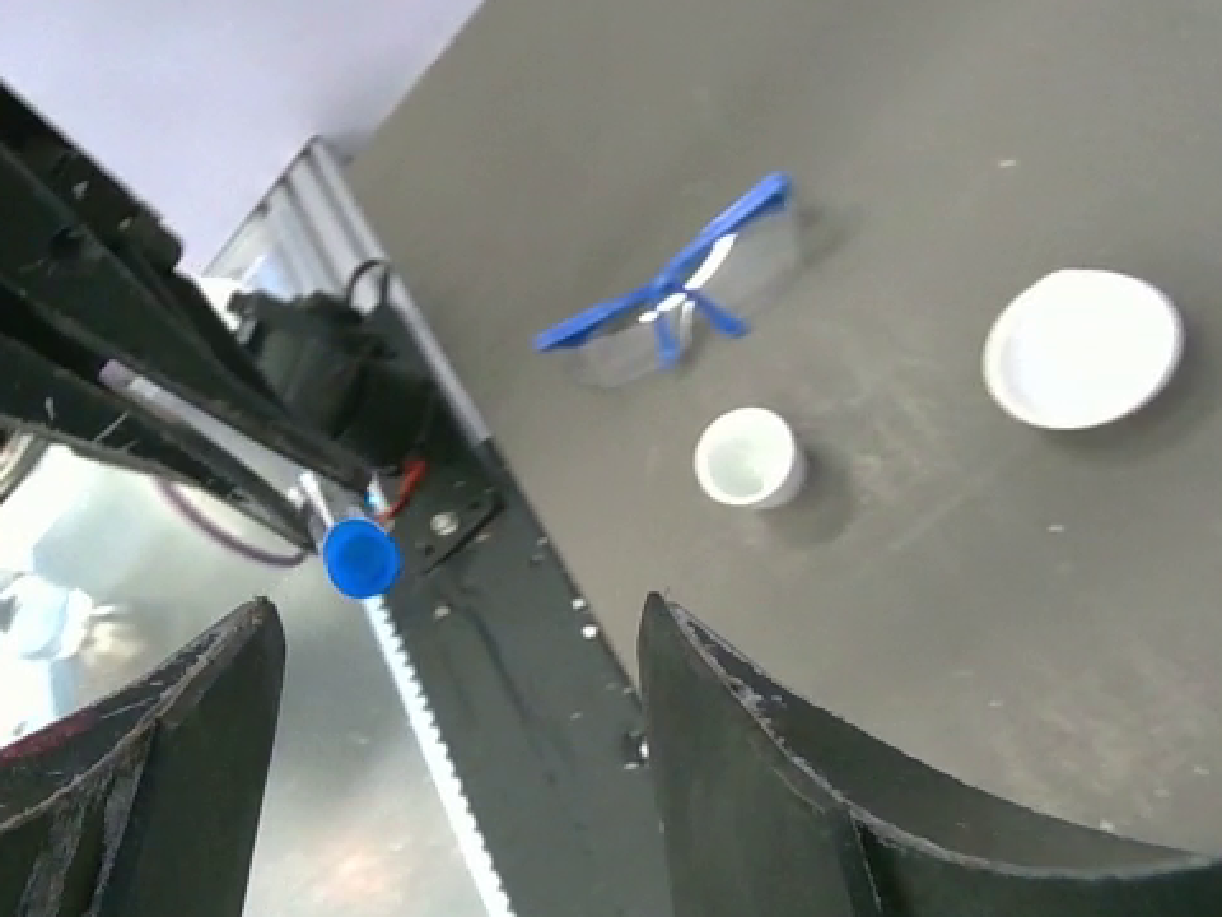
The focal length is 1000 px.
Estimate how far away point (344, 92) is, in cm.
79.7
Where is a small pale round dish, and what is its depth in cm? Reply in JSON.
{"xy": [1083, 347], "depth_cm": 38.6}
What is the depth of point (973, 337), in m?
0.434
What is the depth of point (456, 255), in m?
0.668
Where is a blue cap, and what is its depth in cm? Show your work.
Pixel: (360, 551)
Endpoints: (351, 518), (371, 595)
Size in the image = sqrt((371 - 351)^2 + (595 - 518)^2) = 80 px
Physical size ≈ 1.5 cm
Distance from the camera = focal length * physical size / size in the image = 1000 * 1.5 / 80 = 18.8 cm
